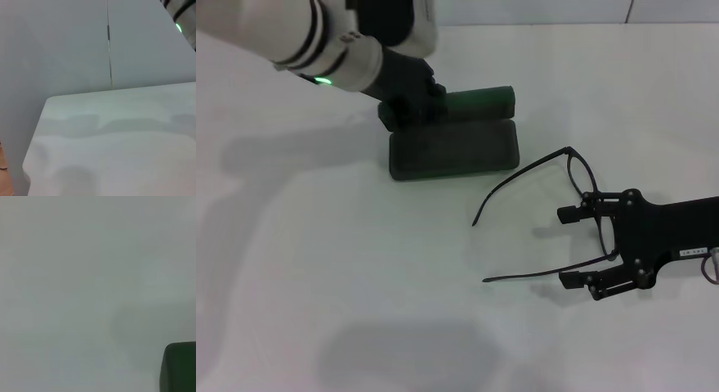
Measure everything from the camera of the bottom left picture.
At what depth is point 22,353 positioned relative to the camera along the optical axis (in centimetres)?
37.0

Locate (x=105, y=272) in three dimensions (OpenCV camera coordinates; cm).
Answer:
(0.6, -1.9, 38.1)

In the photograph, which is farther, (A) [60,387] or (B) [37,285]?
(B) [37,285]

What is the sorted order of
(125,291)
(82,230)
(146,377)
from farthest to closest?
(82,230)
(125,291)
(146,377)

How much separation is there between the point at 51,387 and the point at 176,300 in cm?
11.9

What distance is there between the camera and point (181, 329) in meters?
0.32

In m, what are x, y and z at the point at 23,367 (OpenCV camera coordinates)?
(-0.062, 0.061, 0.361)

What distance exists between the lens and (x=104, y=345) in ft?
1.12

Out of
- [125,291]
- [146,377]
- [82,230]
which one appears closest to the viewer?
[146,377]

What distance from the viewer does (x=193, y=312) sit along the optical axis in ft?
1.07

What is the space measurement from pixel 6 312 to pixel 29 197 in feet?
0.46

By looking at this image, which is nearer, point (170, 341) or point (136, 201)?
point (170, 341)

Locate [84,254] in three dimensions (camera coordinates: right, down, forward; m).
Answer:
(-0.012, -0.036, 0.402)

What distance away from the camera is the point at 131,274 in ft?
1.21

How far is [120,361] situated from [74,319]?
6.1 cm

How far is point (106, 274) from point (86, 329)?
0.05 meters

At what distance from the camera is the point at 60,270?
0.40 m

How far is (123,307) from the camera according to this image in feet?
1.16

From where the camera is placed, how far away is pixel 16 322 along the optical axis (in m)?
0.39

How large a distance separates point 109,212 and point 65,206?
0.05m

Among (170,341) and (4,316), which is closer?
(170,341)

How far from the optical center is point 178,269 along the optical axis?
353 mm

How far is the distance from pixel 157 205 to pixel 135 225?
2.7 cm
